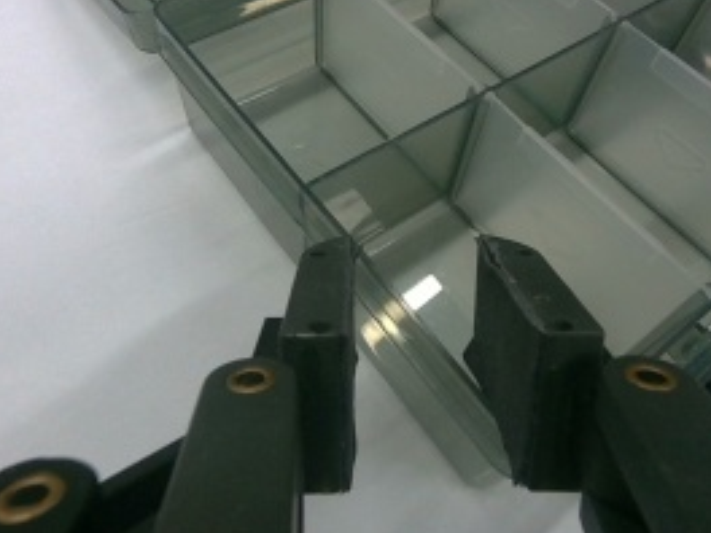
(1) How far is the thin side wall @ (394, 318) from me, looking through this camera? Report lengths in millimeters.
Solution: 94
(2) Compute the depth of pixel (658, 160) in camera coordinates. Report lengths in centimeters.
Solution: 15.6
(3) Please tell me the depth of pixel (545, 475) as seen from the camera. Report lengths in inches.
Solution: 3.0
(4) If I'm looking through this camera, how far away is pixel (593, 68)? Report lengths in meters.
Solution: 0.153
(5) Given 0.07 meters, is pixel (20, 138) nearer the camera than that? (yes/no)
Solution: No.
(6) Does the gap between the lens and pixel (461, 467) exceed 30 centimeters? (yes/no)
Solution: No.
